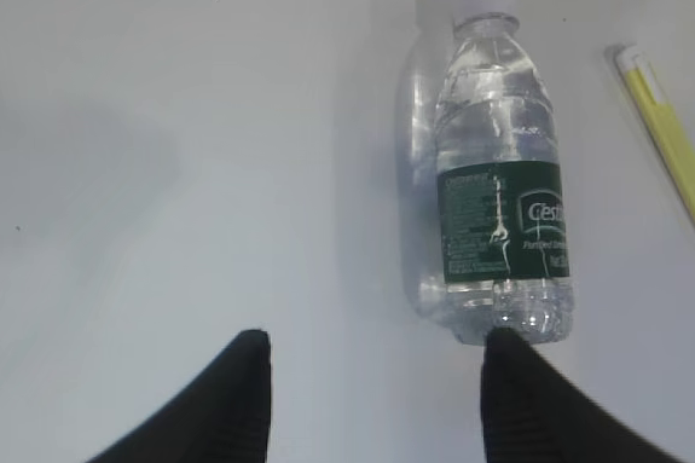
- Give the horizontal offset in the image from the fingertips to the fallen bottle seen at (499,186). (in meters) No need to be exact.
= right by 0.06
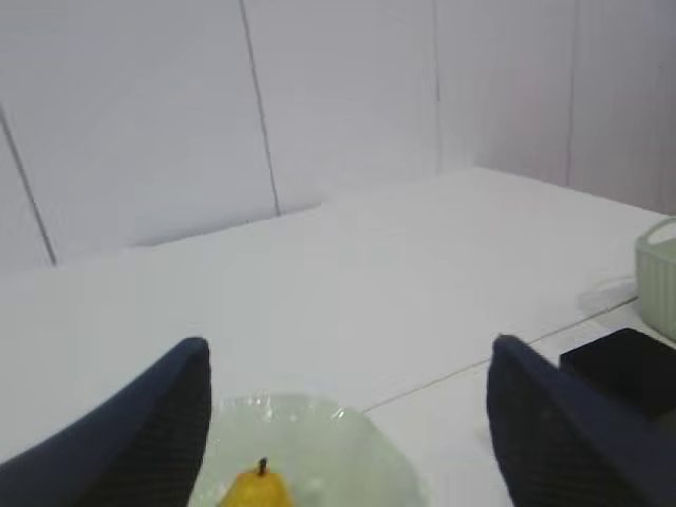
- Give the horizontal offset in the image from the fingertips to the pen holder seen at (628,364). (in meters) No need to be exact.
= right by 0.20
